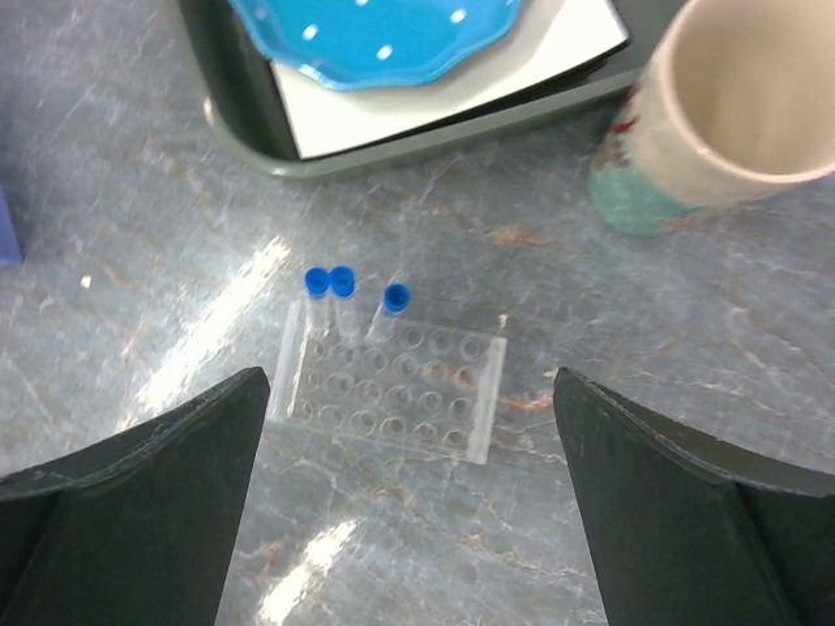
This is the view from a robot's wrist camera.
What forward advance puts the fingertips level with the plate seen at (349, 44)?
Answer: 0.244 m
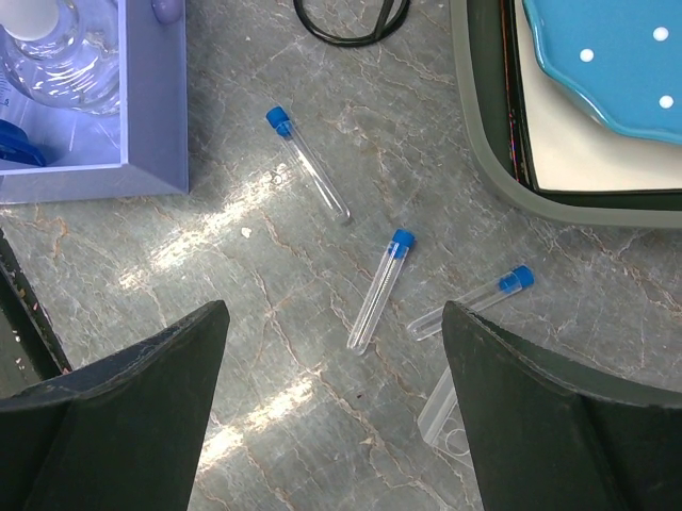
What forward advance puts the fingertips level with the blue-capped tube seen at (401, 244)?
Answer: 0.095 m
